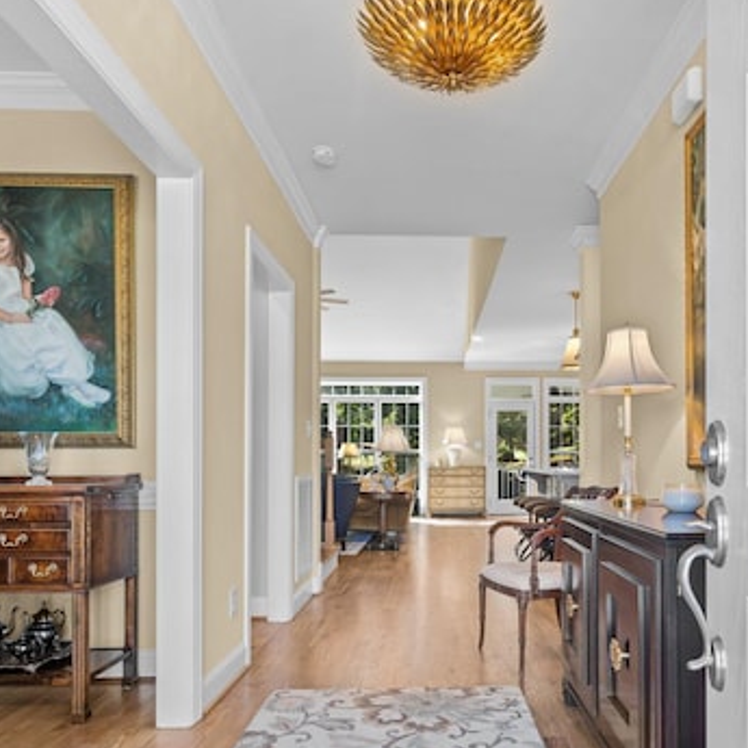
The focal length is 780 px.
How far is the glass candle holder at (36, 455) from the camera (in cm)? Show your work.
Endpoints: (39, 432), (39, 485)
Real size ≈ 20.8 cm
Size in pixels = 485 - 432 = 53 px
Distance = focal length * real size / size in pixels = 780 * 20.8 / 53 = 306.1 cm
